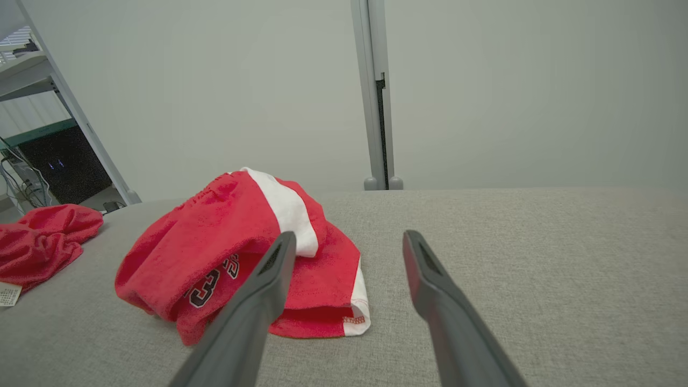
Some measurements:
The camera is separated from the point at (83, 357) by 8.8in.
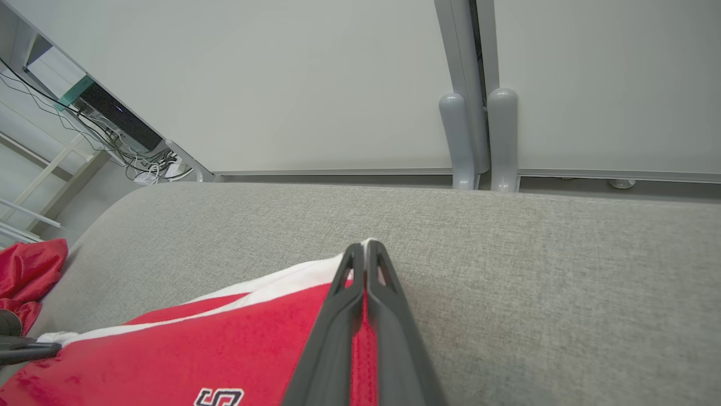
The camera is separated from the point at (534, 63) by 12.8in.
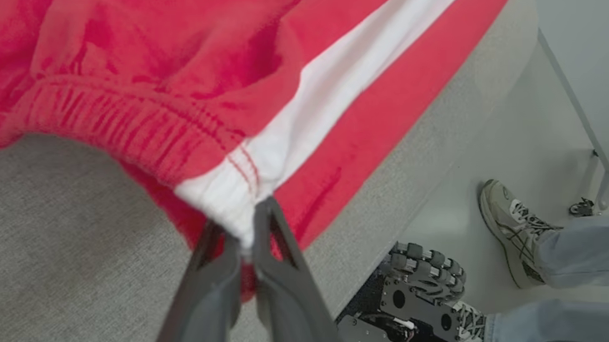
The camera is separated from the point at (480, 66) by 18.1in.
